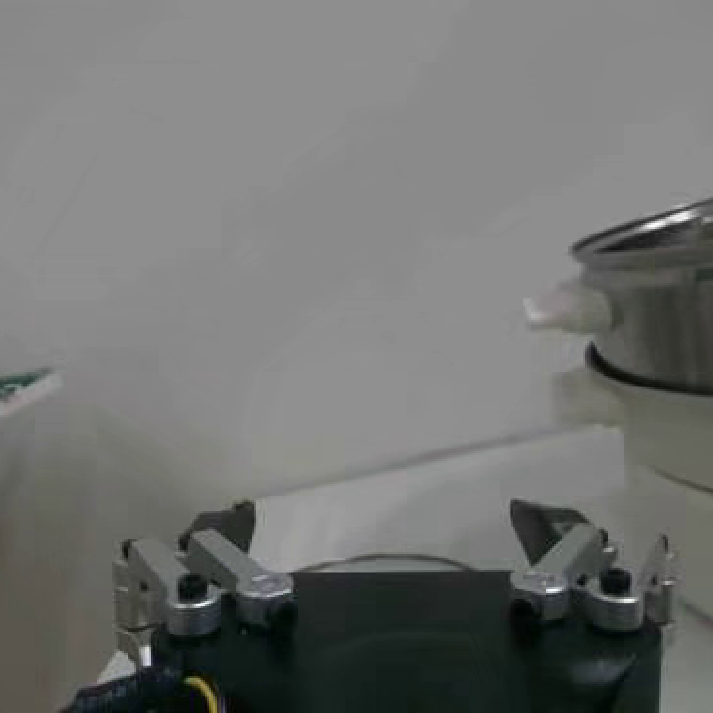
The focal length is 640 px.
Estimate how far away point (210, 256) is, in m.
0.713
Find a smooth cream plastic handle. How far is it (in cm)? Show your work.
Pixel: (574, 310)
Endpoints: (526, 307), (611, 307)
Size in pixels = 611 − 526 = 85 px
Actual size ≈ 4.9 cm
Distance = focal length × actual size ÷ size in pixels = 640 × 4.9 ÷ 85 = 36.9 cm
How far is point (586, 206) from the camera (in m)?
0.658
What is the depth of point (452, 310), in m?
0.698
